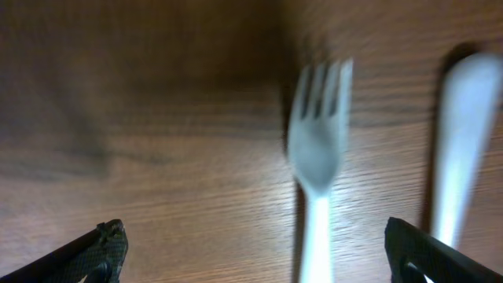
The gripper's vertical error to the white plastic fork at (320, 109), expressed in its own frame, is 0.037 m up.
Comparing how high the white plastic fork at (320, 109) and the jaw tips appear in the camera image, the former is higher.
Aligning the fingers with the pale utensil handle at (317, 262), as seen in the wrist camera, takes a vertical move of 0.047 m down.
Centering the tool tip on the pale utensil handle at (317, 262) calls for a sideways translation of 0.037 m right.
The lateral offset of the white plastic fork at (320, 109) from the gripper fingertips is 0.031 m right.
